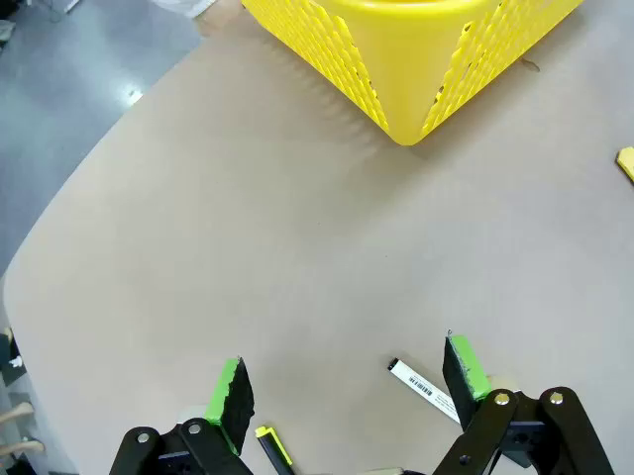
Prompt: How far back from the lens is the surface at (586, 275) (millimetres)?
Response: 207 mm

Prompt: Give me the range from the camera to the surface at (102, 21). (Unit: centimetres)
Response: 168.5 cm

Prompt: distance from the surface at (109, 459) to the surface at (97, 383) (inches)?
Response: 3.3 in

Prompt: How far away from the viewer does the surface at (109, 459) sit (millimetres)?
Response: 268 mm

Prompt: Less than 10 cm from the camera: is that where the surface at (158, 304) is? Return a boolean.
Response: False

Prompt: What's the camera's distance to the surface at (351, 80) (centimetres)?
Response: 19.1 cm

